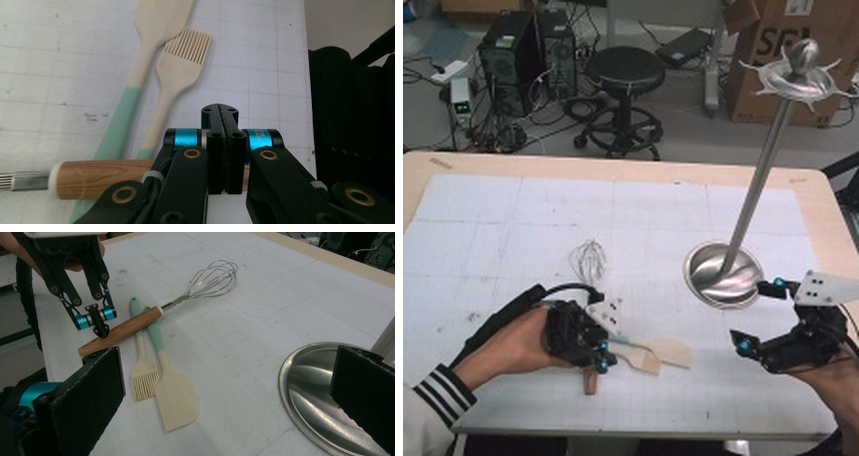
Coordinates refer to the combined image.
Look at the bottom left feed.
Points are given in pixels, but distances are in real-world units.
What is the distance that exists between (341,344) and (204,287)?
23.1 cm

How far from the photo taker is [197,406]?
0.230 metres

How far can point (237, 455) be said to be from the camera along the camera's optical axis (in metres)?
0.194

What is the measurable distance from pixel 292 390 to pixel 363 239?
1686mm

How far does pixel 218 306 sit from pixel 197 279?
96 millimetres

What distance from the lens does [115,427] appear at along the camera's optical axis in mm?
223

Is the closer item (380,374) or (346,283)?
(380,374)

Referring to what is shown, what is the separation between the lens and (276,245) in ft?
1.610

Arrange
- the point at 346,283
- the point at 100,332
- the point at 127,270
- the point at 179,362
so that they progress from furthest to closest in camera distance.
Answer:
the point at 127,270
the point at 346,283
the point at 179,362
the point at 100,332

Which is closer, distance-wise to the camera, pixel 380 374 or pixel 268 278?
pixel 380 374

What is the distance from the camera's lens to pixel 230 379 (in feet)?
0.826

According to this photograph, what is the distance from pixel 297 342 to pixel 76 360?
0.955ft

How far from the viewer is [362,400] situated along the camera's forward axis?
7.4 centimetres

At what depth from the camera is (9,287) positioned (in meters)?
1.755

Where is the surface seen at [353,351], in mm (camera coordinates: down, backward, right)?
(3, -77, 56)

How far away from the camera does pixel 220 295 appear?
0.371 metres

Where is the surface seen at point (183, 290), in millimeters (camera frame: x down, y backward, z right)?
(-95, -391, -25)
